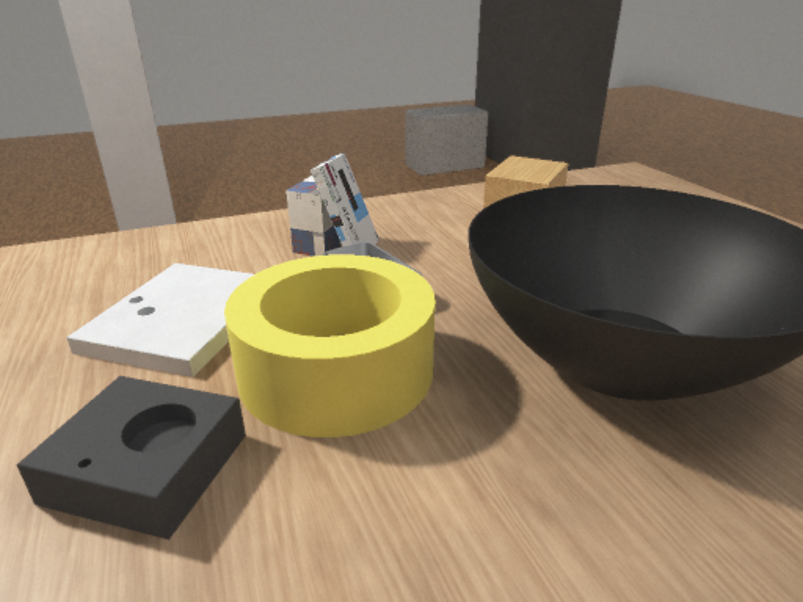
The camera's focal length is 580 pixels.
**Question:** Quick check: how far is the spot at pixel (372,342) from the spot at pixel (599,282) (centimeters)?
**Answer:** 19.2

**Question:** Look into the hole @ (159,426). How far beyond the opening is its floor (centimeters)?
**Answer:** 1.0

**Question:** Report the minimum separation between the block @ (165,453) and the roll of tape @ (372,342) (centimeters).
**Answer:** 1.1

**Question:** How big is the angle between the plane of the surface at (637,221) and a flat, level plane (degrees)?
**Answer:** 63

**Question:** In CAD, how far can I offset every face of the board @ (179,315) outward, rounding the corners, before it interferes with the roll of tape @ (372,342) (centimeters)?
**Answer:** 2.1

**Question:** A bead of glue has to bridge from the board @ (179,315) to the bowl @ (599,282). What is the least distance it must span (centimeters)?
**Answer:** 15.1

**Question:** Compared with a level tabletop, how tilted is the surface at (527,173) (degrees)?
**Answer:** 1

